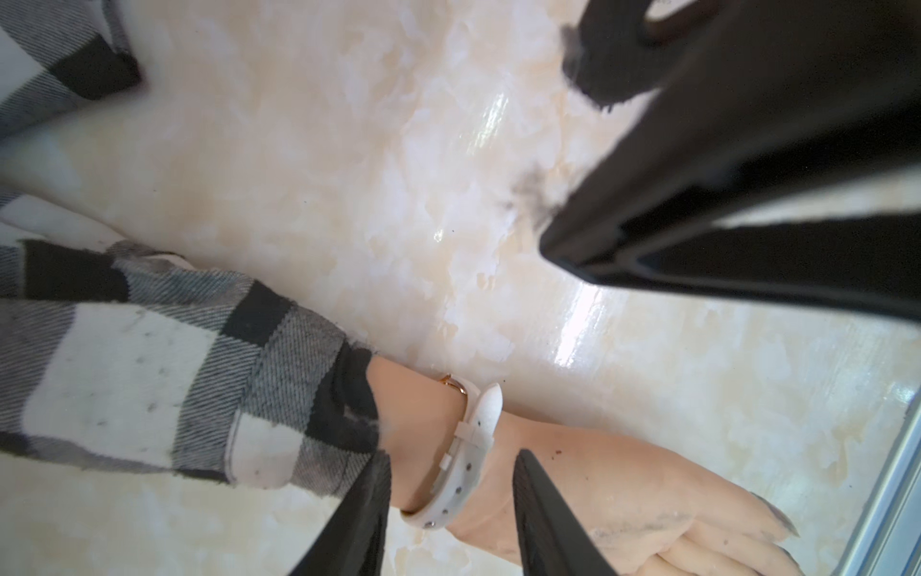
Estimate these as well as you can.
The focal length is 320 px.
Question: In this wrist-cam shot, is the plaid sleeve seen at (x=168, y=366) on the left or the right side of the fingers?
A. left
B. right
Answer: A. left

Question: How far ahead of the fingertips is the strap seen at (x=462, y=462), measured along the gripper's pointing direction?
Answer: 5 mm.

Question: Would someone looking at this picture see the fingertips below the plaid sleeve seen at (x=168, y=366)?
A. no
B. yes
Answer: B. yes

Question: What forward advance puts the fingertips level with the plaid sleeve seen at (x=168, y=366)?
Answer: 6 mm.

